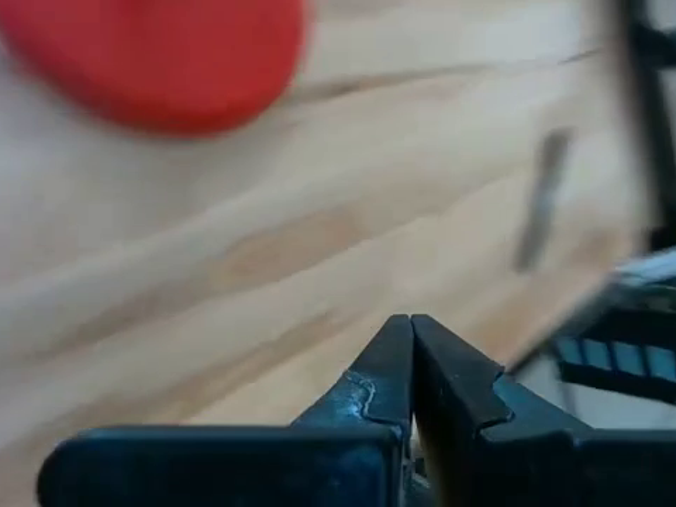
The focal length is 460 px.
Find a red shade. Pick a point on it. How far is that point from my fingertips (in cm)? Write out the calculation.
Where the fingertips would meet: pixel (415, 337), depth ≈ 11.0 cm
Red shade: pixel (178, 65), depth ≈ 21.3 cm
Forward = object depth − fingertip depth = 21.3 − 11.0 = 10.3 cm
Right of the fingertips ≈ -10.2 cm
Down from the fingertips ≈ -10.9 cm
Distance = √(forward² + right² + down²) = √(10.3² + (-10.2)² + (-10.9)²) = 18.1 cm
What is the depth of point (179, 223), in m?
0.230
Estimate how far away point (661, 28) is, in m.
0.494
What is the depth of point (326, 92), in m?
0.280
